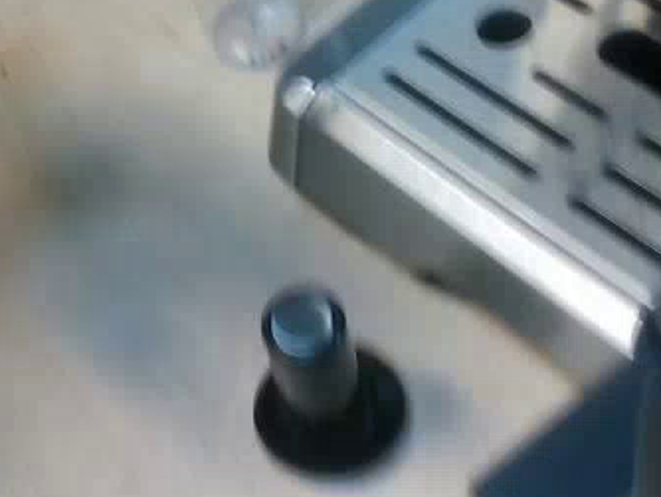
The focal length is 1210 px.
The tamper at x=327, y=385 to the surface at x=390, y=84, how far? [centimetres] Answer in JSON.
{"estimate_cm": 10.8}
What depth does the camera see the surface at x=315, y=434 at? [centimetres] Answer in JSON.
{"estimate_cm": 38.2}
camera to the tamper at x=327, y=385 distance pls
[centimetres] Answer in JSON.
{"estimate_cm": 35.7}
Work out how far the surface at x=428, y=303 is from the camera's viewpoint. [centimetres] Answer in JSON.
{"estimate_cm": 42.1}
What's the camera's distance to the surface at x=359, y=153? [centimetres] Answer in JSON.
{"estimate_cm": 39.6}
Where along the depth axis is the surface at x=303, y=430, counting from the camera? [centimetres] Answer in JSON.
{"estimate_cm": 38.3}
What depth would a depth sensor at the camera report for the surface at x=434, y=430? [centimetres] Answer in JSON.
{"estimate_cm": 39.6}
